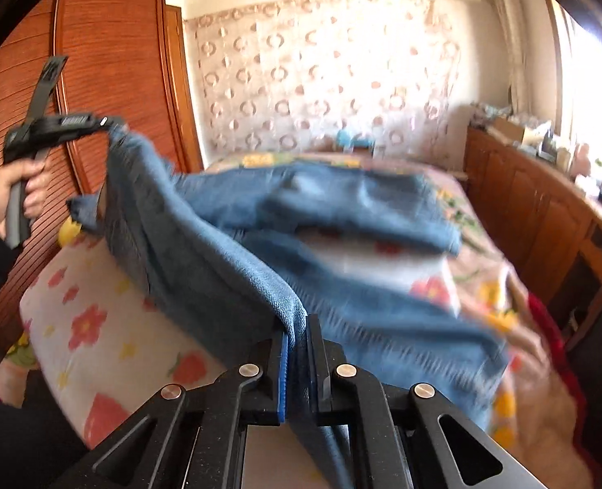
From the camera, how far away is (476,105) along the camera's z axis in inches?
57.19

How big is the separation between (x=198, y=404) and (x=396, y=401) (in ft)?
0.195

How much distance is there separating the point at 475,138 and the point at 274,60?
1.666 m

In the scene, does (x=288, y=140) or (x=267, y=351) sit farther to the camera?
(x=288, y=140)

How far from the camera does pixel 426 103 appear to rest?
1.631 meters

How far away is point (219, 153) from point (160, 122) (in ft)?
3.720

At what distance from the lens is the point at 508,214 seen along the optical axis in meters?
1.163

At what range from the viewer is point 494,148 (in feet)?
4.191

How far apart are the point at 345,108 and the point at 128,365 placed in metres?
2.126

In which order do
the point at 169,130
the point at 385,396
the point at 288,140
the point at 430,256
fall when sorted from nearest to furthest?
the point at 385,396
the point at 430,256
the point at 169,130
the point at 288,140

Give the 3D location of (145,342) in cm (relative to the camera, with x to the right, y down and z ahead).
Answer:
(-14.7, 9.1, 20.4)

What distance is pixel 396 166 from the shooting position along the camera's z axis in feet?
4.327

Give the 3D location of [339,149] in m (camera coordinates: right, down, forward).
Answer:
(0.296, -0.738, 1.928)

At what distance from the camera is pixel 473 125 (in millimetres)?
1545

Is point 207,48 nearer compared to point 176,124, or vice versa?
point 176,124

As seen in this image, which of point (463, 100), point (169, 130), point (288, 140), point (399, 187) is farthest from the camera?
point (288, 140)

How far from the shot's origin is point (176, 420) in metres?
0.053

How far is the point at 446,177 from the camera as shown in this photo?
1.171m

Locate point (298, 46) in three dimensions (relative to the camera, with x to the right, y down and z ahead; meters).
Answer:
(-0.008, -1.570, 1.638)

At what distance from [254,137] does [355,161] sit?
3.755ft

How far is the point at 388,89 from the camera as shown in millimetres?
1684

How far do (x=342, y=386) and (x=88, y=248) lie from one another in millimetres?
485

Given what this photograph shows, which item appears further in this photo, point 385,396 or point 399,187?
point 399,187
